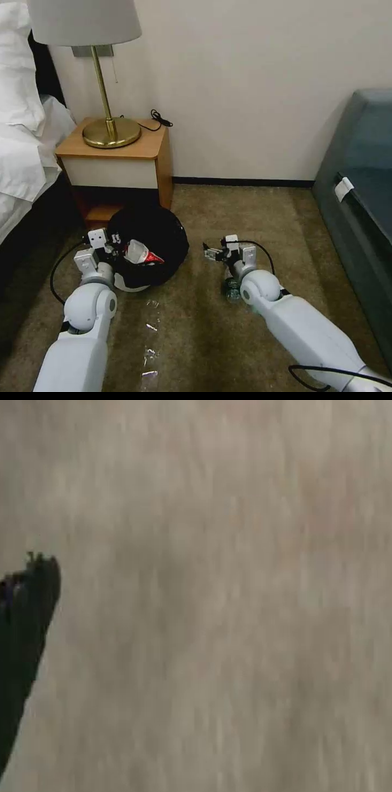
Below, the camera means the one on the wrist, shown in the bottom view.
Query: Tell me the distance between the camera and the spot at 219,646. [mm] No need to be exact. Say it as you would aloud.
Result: three hundred forty-five millimetres
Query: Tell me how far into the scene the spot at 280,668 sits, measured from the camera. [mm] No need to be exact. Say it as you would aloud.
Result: three hundred twenty-nine millimetres
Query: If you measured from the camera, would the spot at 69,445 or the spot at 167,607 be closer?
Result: the spot at 167,607
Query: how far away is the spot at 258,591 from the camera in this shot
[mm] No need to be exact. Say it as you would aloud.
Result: three hundred fifty-five millimetres
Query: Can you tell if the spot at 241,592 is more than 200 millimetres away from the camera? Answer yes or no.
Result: yes
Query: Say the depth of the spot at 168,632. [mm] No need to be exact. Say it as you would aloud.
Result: three hundred fifty-seven millimetres
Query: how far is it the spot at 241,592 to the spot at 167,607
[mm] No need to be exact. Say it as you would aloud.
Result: forty-eight millimetres
